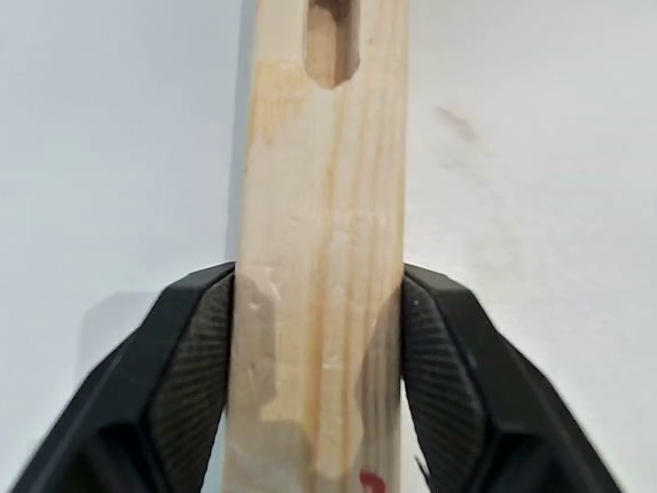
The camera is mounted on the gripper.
more distant of point (x=380, y=55) / point (x=188, y=291): point (x=380, y=55)
closer: point (x=280, y=284) or point (x=468, y=399): point (x=468, y=399)
camera depth of point (x=108, y=321) (cm): 10.5
camera depth of point (x=309, y=167) (cm): 8.8
lens-to-point (x=166, y=292) distance (cm): 7.0
